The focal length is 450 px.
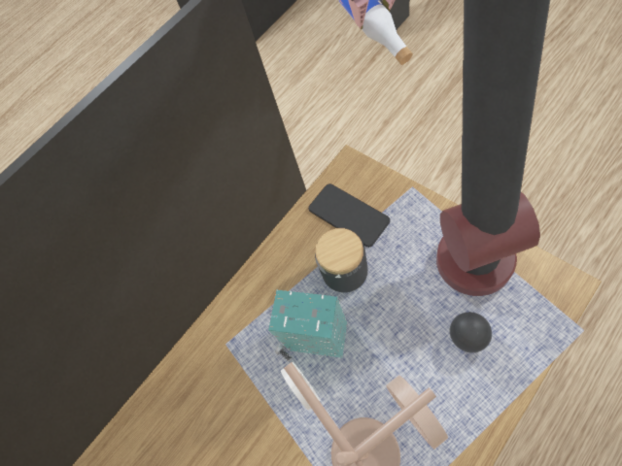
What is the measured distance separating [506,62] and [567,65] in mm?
1598

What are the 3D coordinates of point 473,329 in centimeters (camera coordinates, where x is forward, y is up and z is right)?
(71.4, -15.4, 25.9)

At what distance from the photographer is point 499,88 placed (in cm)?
47.6

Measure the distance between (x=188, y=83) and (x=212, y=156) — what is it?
0.196 metres

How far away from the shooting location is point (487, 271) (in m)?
0.768

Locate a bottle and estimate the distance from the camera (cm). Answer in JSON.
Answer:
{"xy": [382, 29], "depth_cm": 87.8}

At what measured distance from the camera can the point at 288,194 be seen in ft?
4.468

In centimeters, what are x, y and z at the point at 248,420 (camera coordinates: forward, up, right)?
(77.6, -32.5, -10.8)

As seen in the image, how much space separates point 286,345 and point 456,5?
1.842 meters

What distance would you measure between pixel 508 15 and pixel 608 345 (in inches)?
48.66

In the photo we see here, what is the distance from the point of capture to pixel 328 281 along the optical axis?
80.3 cm

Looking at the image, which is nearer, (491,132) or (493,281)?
(491,132)

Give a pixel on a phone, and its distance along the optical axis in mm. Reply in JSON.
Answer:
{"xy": [349, 214], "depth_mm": 906}

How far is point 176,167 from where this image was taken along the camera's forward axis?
3.036ft

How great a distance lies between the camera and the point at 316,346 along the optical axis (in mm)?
729

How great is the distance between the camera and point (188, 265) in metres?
1.140

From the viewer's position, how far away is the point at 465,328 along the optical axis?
0.719 meters

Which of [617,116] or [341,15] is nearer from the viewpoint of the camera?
[617,116]

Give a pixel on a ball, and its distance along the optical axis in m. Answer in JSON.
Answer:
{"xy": [470, 332], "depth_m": 0.714}

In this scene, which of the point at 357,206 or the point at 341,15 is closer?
the point at 357,206
